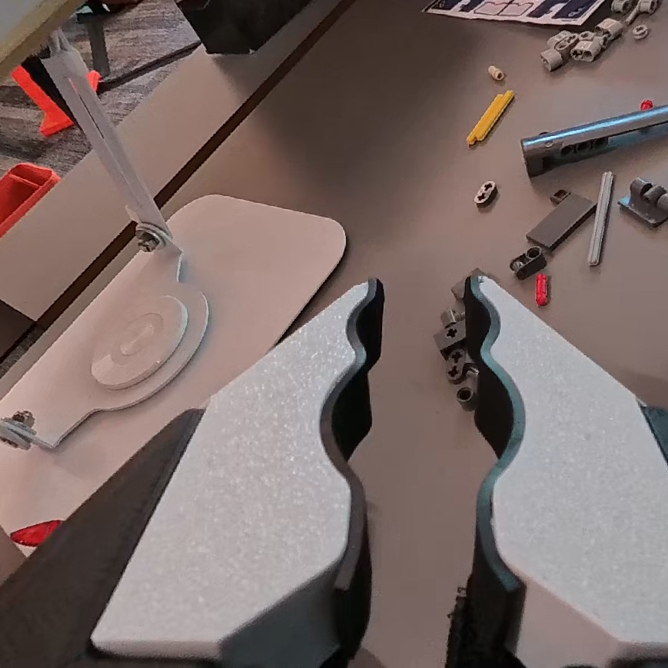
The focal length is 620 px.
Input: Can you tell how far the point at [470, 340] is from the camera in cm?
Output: 12.9
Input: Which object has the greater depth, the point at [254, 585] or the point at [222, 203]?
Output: point at [222, 203]
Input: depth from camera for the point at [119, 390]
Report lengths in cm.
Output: 35.2
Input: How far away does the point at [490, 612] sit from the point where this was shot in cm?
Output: 7.1
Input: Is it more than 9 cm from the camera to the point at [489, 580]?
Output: nope
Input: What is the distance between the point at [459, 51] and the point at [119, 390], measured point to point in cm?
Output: 30.4
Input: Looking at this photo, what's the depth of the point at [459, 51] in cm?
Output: 41.4
